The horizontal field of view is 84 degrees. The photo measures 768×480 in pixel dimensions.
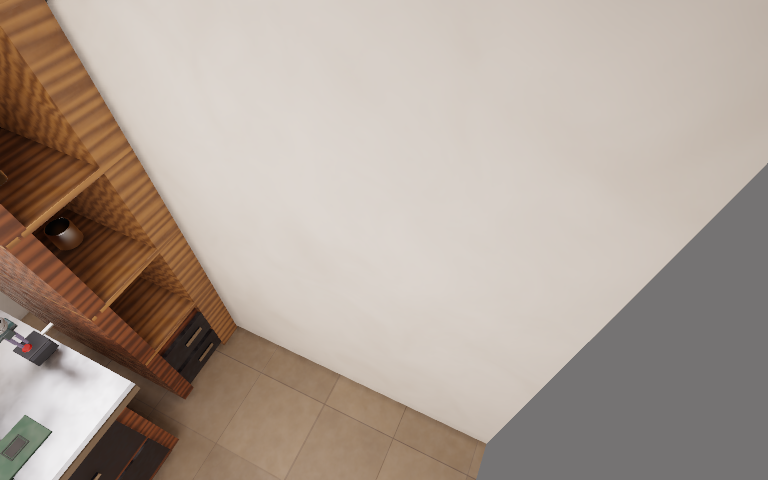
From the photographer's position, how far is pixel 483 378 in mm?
1820

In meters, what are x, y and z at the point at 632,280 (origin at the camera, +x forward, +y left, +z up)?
(1.035, -0.600, -0.098)

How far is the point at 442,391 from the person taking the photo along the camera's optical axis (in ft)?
7.033

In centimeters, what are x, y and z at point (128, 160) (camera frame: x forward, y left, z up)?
(161.4, 96.1, 29.9)

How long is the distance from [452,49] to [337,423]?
227.2cm

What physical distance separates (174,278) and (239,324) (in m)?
0.784

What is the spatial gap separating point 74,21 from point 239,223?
0.804m

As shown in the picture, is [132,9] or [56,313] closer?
[132,9]

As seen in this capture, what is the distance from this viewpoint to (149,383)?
2.631m

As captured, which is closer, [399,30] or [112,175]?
[399,30]

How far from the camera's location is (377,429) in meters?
2.501

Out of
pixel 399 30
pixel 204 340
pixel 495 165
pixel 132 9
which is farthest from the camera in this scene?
pixel 204 340

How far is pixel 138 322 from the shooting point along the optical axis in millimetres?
2245

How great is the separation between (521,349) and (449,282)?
38.6 centimetres

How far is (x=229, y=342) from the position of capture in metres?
2.798

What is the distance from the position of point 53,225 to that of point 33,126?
564 mm

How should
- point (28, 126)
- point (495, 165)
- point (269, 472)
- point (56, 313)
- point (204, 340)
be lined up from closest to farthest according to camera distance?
point (495, 165)
point (28, 126)
point (56, 313)
point (269, 472)
point (204, 340)

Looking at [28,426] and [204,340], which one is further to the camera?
[204,340]

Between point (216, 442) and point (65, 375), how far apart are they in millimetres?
988

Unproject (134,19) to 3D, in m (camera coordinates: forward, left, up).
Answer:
(1.101, 0.640, 0.566)

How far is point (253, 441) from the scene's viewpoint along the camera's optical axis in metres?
2.449

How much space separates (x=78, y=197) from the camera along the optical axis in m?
1.852

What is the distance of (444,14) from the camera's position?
0.755 metres
